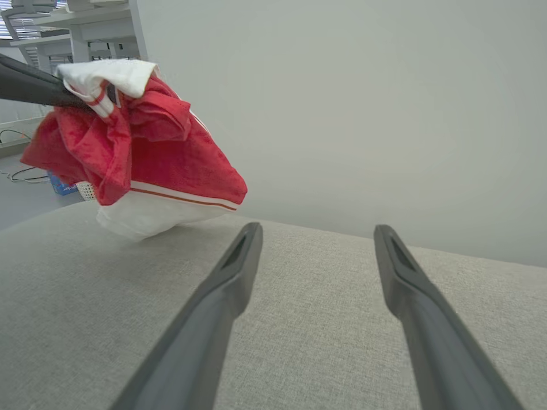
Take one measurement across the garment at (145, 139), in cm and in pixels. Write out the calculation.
Actual size ~ 11.2 cm
Endpoints: (96, 201), (179, 97)
Size in pixels = sqrt((179 - 96)**2 + (201 - 97)**2) = 133 px
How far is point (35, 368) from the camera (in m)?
0.221
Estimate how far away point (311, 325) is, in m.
0.255
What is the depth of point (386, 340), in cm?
24.1
